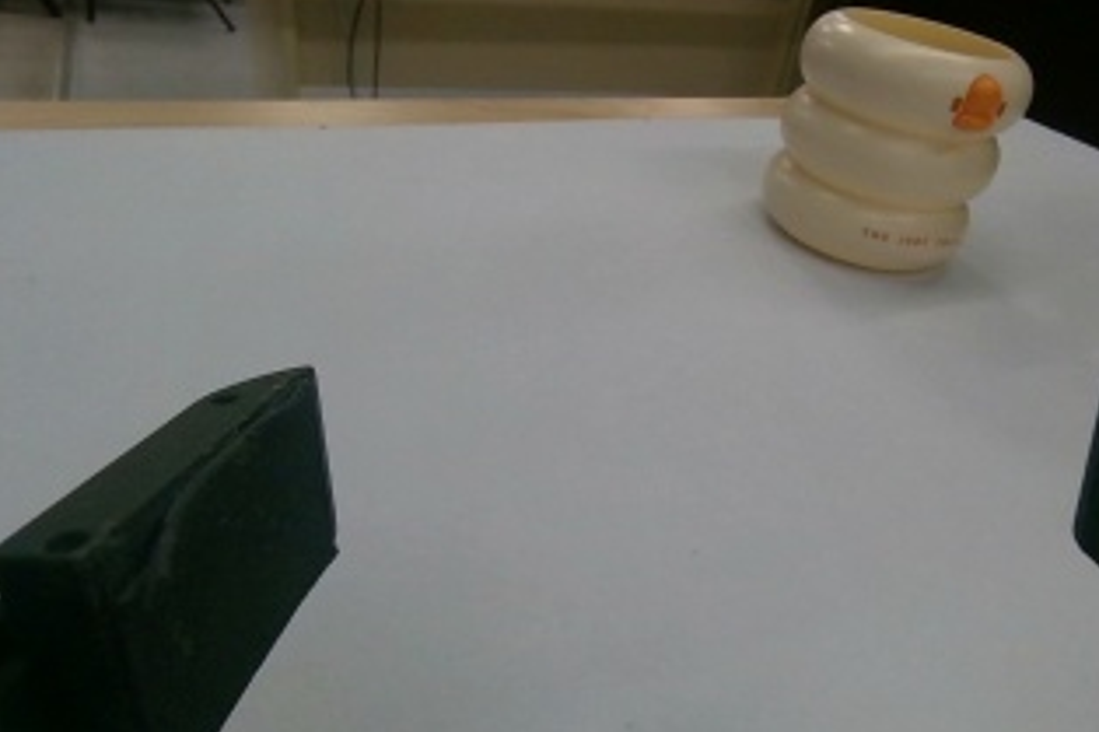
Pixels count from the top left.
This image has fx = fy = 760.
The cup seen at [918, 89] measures 96mm across.
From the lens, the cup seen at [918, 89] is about 311mm away.
